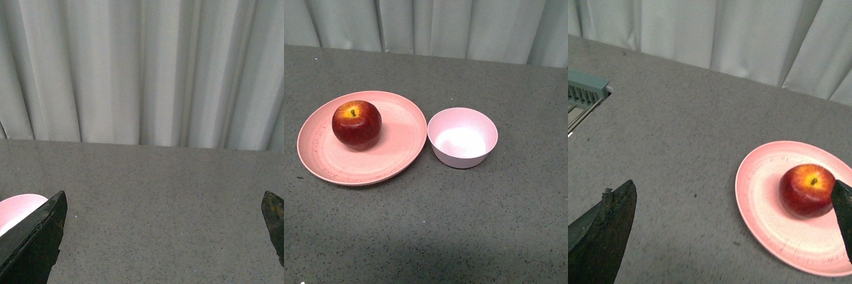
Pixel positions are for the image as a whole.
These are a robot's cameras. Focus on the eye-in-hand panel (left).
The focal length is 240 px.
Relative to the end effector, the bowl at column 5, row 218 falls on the left.
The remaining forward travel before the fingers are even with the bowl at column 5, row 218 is 228 mm.
